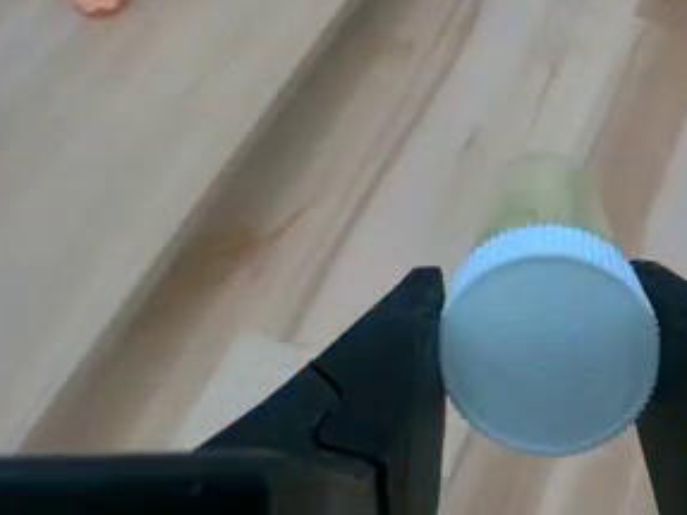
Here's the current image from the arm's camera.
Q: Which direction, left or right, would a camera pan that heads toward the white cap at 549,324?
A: right
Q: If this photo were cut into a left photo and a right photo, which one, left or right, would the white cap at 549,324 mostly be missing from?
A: left
